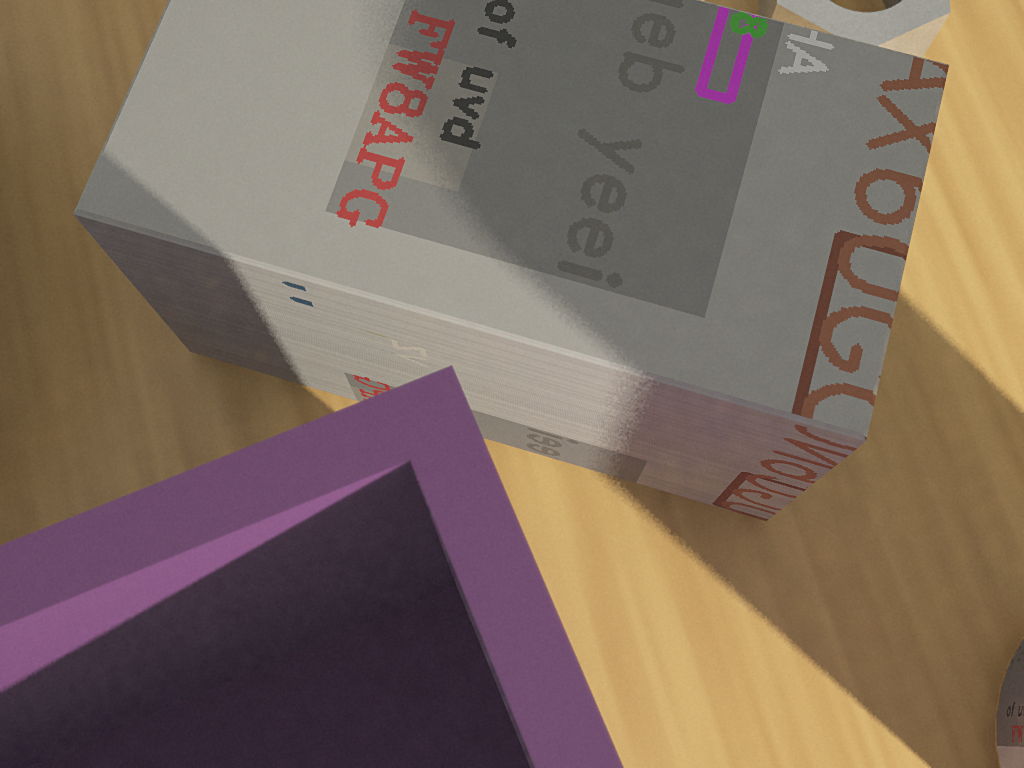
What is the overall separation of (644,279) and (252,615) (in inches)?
3.13

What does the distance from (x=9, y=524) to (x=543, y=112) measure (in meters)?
0.14

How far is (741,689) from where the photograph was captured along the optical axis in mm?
236

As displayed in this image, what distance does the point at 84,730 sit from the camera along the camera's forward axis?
0.21 metres

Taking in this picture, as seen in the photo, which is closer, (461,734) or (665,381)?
(665,381)

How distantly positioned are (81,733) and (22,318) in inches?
3.72

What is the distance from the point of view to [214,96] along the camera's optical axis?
19.2 centimetres

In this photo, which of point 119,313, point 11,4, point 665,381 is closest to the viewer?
point 665,381

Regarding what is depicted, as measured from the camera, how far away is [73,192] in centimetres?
26.7

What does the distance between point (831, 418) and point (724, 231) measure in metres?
0.03

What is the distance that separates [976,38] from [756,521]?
131 mm

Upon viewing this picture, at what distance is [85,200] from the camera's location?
0.613ft

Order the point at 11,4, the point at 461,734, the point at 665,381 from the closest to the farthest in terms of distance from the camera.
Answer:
the point at 665,381
the point at 461,734
the point at 11,4

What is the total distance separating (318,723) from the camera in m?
0.23

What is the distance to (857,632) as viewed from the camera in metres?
0.24

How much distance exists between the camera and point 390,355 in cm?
21.0

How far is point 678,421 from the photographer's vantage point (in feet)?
0.64

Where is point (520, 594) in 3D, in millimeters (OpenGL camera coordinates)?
(1, -22, -123)

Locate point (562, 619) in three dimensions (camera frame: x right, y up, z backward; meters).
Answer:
(0.010, -0.049, -0.240)

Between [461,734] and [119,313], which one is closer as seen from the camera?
[461,734]

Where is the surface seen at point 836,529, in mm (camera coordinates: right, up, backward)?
(69, -31, -246)

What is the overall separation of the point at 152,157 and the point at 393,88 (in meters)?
0.04
